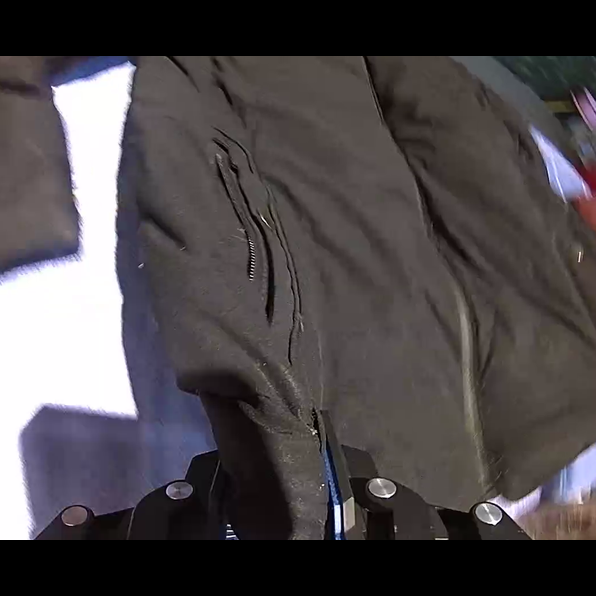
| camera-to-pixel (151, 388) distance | 199 mm. |
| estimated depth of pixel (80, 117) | 214 mm. |
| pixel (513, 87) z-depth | 1846 mm. |
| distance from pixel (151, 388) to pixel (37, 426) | 82 mm. |
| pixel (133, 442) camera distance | 185 mm. |
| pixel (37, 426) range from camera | 162 mm. |
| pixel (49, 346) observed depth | 180 mm. |
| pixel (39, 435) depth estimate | 162 mm. |
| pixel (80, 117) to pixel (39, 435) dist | 236 mm. |
